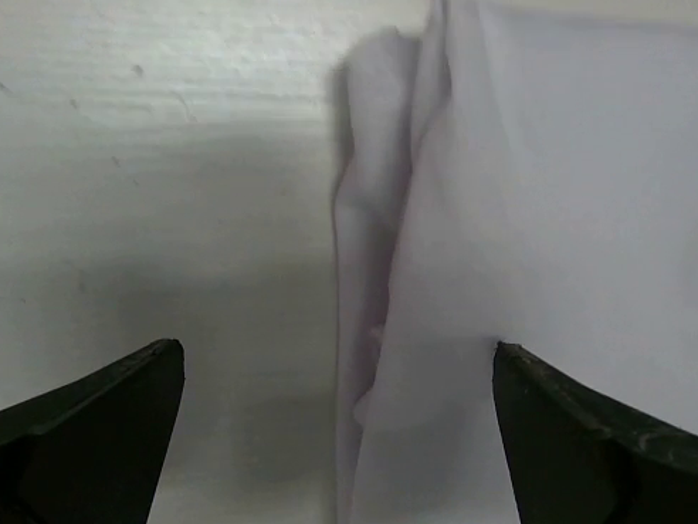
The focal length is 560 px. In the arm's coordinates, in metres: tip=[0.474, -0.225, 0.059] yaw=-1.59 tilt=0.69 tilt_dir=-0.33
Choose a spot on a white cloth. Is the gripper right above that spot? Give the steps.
White cloth: pixel (588, 193)
Where the gripper would land: (310, 313)
Error right in the image ≈ 0.089 m
Error up in the image ≈ 0.041 m
Image right, in the arm's axes = (cos(yaw), sin(yaw)) = (cos(-1.59), sin(-1.59)) = (-0.019, -1.000)
Image up, in the arm's axes = (-sin(yaw), cos(yaw)) = (1.000, -0.019)
Move = error right × image right + error up × image up = 0.089 × (-0.019, -1.000) + 0.041 × (1.000, -0.019) = (0.039, -0.090) m
Target = tip + move = (0.474, -0.225) + (0.039, -0.090) = (0.513, -0.315) m
Length of the move = √(0.039² + (-0.090)²) = 0.098 m
Lined up (within 0.02 m)? 0.098 ≥ 0.02, so no
